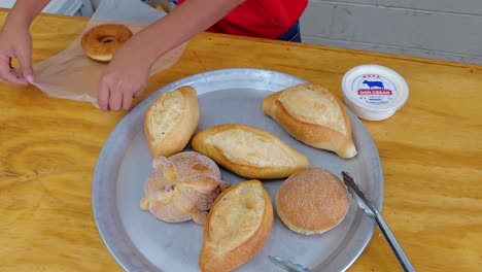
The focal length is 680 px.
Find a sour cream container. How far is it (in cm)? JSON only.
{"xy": [374, 92], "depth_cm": 102.7}
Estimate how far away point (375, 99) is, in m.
1.016
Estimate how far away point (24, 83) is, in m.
1.089
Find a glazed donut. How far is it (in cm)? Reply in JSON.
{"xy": [104, 41], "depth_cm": 114.2}
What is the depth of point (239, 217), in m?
0.860
